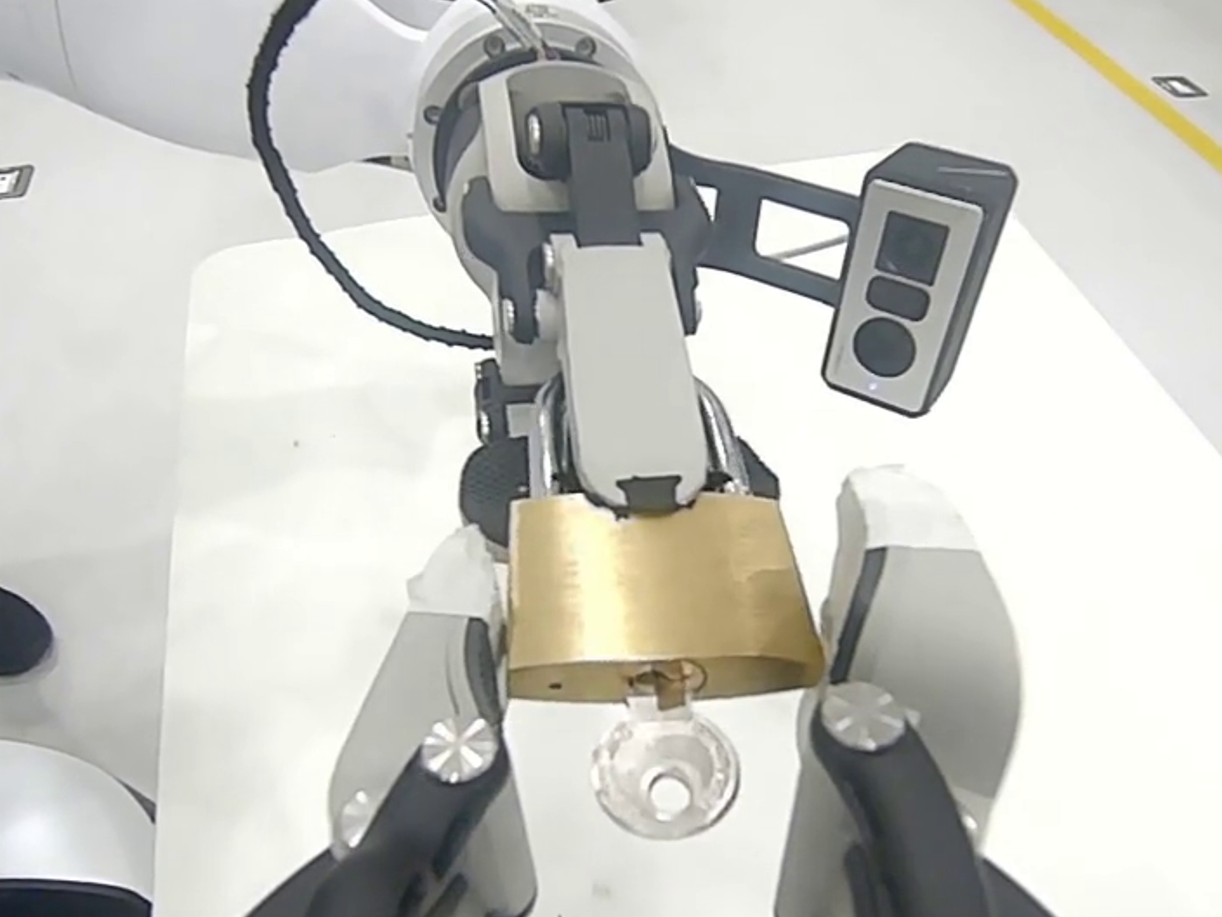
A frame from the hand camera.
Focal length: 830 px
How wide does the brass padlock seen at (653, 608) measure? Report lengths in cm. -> 2.7 cm
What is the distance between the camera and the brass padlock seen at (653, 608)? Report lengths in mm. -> 123 mm
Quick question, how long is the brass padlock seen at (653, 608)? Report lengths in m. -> 0.046 m
